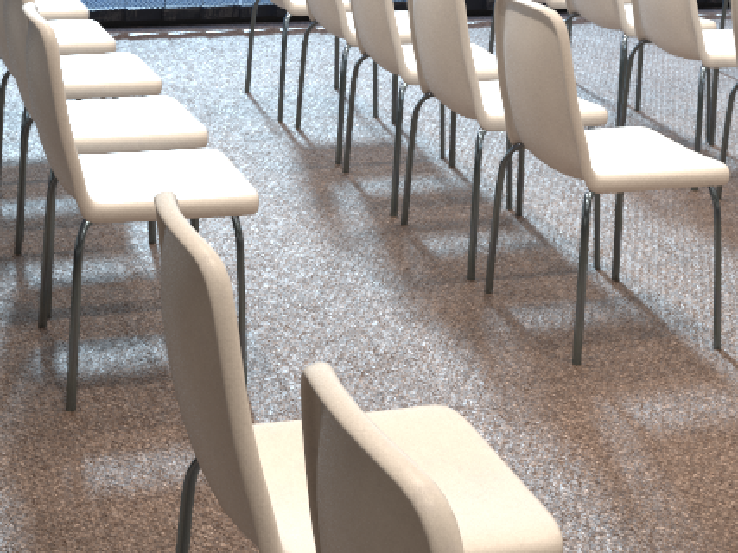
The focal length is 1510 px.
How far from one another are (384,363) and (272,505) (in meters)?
1.66

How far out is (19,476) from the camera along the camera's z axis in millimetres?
3346

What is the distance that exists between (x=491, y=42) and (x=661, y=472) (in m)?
3.69

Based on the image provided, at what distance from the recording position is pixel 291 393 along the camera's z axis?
3798 mm

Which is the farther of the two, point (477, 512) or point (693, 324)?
point (693, 324)

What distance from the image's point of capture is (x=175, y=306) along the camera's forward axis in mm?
2149

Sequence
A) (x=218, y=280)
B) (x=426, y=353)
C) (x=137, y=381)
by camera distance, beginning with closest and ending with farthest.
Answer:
1. (x=218, y=280)
2. (x=137, y=381)
3. (x=426, y=353)

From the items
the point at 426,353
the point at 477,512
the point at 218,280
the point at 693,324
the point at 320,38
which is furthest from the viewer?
the point at 320,38

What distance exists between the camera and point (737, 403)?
3.88 metres

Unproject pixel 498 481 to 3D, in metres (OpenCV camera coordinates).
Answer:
(0.19, 0.30, 2.44)

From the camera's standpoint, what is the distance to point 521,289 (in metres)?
4.53

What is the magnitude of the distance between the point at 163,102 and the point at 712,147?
99.7 inches

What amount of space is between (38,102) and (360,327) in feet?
3.71

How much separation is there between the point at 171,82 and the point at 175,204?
4.65 m

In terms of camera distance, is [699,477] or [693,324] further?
[693,324]

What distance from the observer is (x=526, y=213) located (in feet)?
17.0

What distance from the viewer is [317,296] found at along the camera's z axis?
14.4ft

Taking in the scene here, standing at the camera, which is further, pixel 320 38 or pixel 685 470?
pixel 320 38

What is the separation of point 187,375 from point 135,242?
2.63m

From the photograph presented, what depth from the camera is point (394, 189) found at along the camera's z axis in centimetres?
507

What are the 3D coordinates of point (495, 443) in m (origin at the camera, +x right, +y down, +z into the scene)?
(0.28, 0.36, 3.61)

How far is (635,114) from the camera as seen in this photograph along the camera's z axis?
257 inches

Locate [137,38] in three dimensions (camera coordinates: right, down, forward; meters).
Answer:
(-1.17, -1.17, 7.60)
